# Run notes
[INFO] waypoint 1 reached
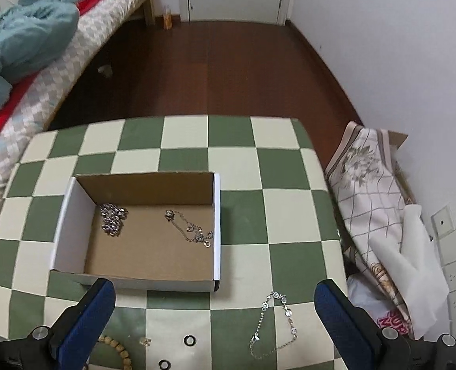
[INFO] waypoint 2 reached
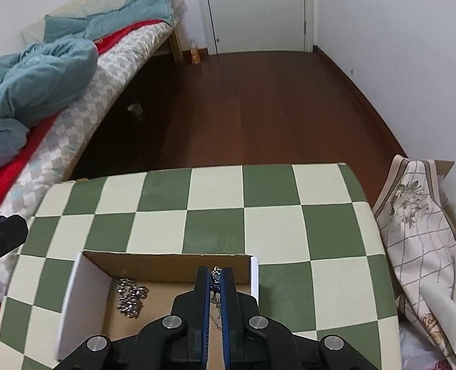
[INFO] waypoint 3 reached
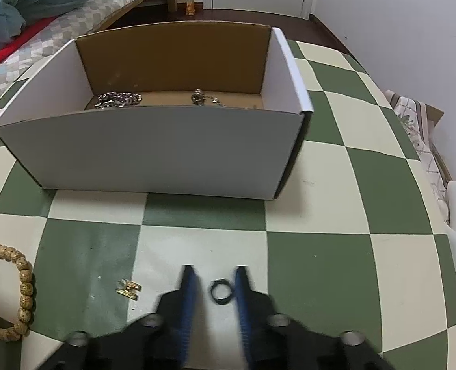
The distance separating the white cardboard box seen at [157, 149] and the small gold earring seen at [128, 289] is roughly 8 cm.
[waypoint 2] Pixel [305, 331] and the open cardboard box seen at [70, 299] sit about 24 cm from each other.
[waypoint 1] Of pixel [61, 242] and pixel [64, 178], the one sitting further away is pixel [64, 178].
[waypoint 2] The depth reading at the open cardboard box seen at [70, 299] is 18 cm.
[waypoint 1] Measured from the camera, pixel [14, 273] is 24 cm away.
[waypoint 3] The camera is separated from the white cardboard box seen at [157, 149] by 12 cm.
